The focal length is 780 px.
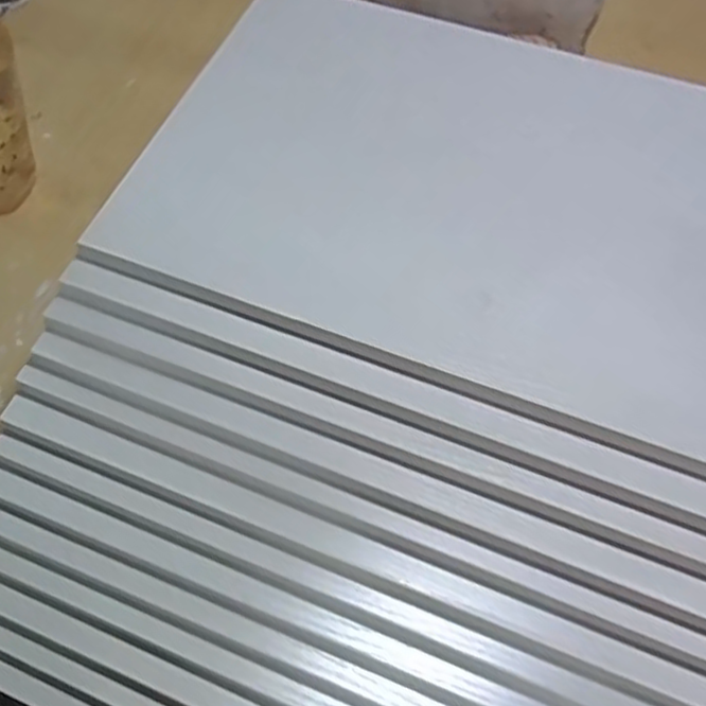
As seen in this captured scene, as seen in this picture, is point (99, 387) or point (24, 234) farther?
point (24, 234)

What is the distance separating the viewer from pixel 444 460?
1.320 feet

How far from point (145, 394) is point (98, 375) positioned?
0.029 m

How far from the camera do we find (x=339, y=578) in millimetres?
400

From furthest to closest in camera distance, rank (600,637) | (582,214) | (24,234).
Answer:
(24,234) > (582,214) > (600,637)

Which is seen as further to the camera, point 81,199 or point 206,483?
point 81,199

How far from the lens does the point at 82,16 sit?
0.778 metres

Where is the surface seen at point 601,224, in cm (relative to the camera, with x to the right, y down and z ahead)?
(14.2, -7.5, 49.6)

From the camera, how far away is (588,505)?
398 millimetres

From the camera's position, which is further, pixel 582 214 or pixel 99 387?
pixel 582 214

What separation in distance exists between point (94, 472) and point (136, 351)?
0.232ft

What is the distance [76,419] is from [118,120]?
15.44 inches

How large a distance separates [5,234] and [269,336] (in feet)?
1.049

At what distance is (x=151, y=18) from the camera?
79.6cm

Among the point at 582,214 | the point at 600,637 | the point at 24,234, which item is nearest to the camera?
the point at 600,637

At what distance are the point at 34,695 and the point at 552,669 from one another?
27.3 cm

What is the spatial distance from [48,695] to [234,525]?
144 mm

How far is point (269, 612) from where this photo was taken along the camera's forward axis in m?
0.403

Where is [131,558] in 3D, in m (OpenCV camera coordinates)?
(-0.121, 0.112, 0.405)

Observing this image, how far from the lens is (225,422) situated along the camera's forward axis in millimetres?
405

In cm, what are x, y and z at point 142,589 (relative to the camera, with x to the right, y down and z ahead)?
(-11.5, 13.0, 40.5)

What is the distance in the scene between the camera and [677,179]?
511mm

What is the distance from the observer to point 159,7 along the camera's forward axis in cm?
80.8
